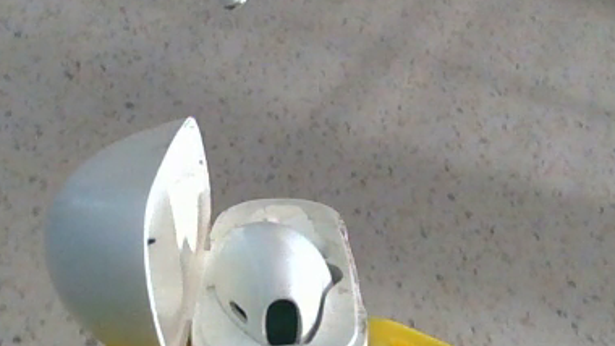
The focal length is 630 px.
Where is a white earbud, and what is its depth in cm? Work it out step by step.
Location: (271, 277)
Endpoints: (214, 254), (321, 308)
Size in pixels = √((321 - 214)² + (308 - 254)²) = 120 px
Real size ≈ 1.4 cm
Depth = focal length · real size / size in pixels = 630 · 1.4 / 120 = 7.3 cm
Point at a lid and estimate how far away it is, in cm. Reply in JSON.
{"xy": [128, 225], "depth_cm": 6.4}
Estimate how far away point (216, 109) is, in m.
0.28
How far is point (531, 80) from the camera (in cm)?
36.5
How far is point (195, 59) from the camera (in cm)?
30.7
